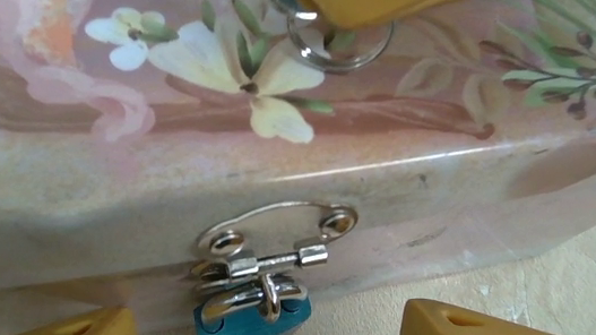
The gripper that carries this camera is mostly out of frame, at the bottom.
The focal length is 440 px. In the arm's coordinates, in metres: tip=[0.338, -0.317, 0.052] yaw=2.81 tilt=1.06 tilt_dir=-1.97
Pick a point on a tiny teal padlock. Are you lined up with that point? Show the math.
Tiny teal padlock: pixel (250, 324)
Where the gripper would land, going straight down: (264, 321)
Gap right in the image ≈ -0.002 m
Gap up in the image ≈ -0.001 m
Image right, in the arm's axes = (cos(yaw), sin(yaw)) = (cos(2.81), sin(2.81)) = (-0.946, 0.326)
Image up, in the arm's axes = (-sin(yaw), cos(yaw)) = (-0.326, -0.946)
Move = gap right * image right + gap up * image up = -0.002 * (-0.946, 0.326) + (-0.001) * (-0.326, -0.946) = (0.002, 0.000) m
Target = tip + move = (0.338, -0.317) + (0.002, 0.000) = (0.340, -0.317) m
Distance to move = sqrt(0.002^2 + 0.000^2) = 0.002 m
Lined up (within 0.02 m)? 0.002 < 0.02, so yes
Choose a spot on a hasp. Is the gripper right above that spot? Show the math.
Hasp: pixel (266, 258)
Where the gripper would land, going straight down: (264, 321)
Gap right in the image ≈ -0.003 m
Gap up in the image ≈ 0.005 m
Image right, in the arm's axes = (cos(yaw), sin(yaw)) = (cos(2.81), sin(2.81)) = (-0.946, 0.326)
Image up, in the arm's axes = (-sin(yaw), cos(yaw)) = (-0.326, -0.946)
Move = gap right * image right + gap up * image up = -0.003 * (-0.946, 0.326) + 0.005 * (-0.326, -0.946) = (0.001, -0.006) m
Target = tip + move = (0.338, -0.317) + (0.001, -0.006) = (0.339, -0.323) m
Distance to move = sqrt(0.001^2 + (-0.006)^2) = 0.006 m
Lined up (within 0.02 m)? 0.006 < 0.02, so yes
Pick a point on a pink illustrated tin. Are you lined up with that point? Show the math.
Pink illustrated tin: pixel (74, 118)
Where the gripper would land, going straight down: (264, 321)
Gap right in the image ≈ -0.030 m
Gap up in the image ≈ 0.011 m
Image right, in the arm's axes = (cos(yaw), sin(yaw)) = (cos(2.81), sin(2.81)) = (-0.946, 0.326)
Image up, in the arm's axes = (-sin(yaw), cos(yaw)) = (-0.326, -0.946)
Move = gap right * image right + gap up * image up = -0.030 * (-0.946, 0.326) + 0.011 * (-0.326, -0.946) = (0.025, -0.020) m
Target = tip + move = (0.338, -0.317) + (0.025, -0.020) = (0.363, -0.337) m
Distance to move = sqrt(0.025^2 + (-0.020)^2) = 0.032 m
Lined up (within 0.02 m)? 0.032 >= 0.02, so no
